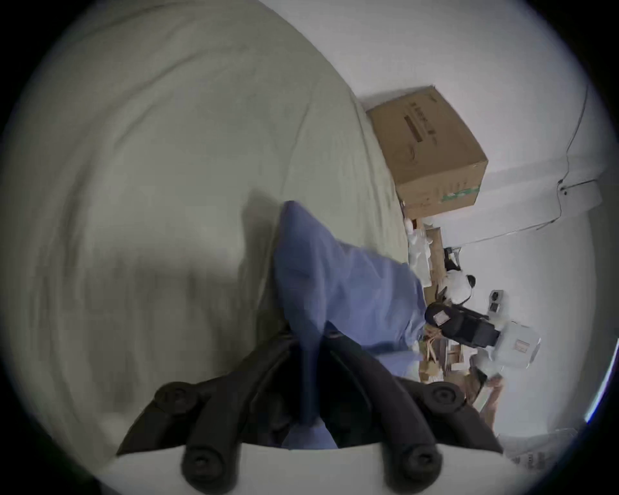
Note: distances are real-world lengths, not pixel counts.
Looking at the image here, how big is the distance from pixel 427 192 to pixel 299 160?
2.961 feet

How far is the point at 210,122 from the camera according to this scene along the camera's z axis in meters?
0.078

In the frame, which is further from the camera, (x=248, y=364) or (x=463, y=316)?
(x=463, y=316)

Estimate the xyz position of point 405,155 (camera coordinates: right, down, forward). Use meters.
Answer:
(0.457, -0.445, 0.732)

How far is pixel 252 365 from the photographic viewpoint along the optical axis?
6.4cm

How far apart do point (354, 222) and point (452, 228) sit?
2740mm

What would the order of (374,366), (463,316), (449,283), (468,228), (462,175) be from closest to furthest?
1. (374,366)
2. (463,316)
3. (462,175)
4. (449,283)
5. (468,228)

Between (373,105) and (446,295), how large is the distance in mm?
1648

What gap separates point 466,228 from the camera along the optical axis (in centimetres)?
203.4

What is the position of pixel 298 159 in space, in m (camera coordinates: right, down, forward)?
(-0.010, -0.075, 0.143)

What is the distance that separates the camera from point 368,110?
0.888 meters

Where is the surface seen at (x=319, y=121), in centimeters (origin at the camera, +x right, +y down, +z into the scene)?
(1.2, -16.6, 20.3)

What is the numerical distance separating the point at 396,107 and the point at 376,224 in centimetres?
99.4

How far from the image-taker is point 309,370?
0.080 metres

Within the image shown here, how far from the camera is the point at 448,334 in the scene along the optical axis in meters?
0.196

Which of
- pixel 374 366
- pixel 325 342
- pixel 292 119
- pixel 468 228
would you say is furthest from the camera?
pixel 468 228

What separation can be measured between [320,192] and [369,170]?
0.262 metres

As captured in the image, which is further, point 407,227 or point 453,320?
point 407,227

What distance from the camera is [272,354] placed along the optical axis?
0.236 ft

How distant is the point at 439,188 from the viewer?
0.732 meters

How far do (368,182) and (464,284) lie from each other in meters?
1.797

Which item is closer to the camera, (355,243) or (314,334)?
(314,334)

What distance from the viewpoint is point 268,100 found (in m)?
0.124
